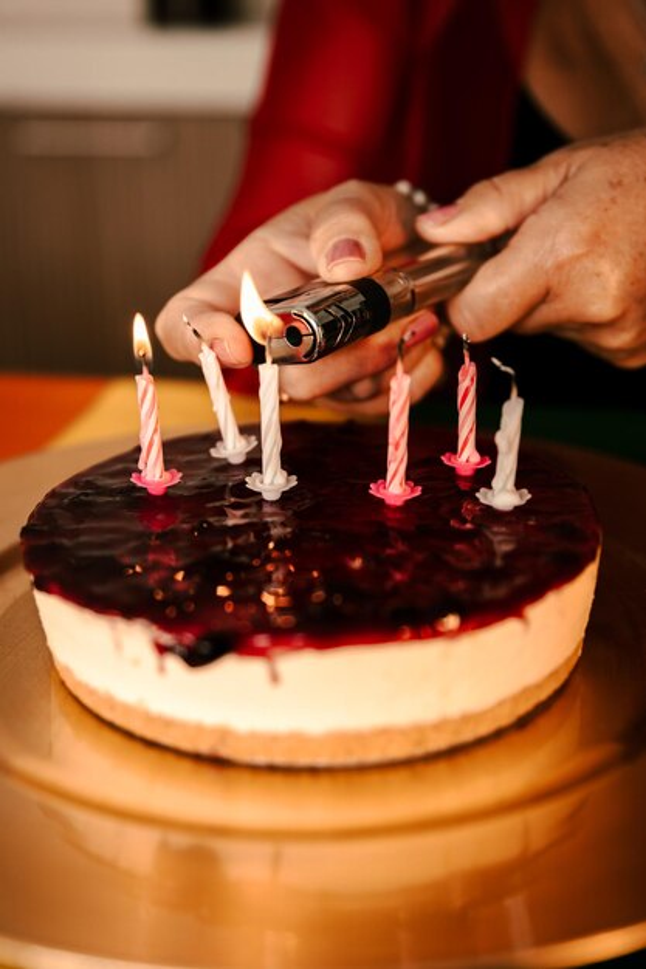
The breadth of the pink striped candle at pixel (149, 421) is about 0.7 cm.
The lighter at pixel (366, 302) has a width of 2.0 cm.
The physical width of the lit candle at pixel (267, 393) comes out to 0.7 cm.
The actual length of the lit candle at pixel (267, 393) is close to 8.4 cm.
Measured along its longest side, the cake is about 18.6 cm.
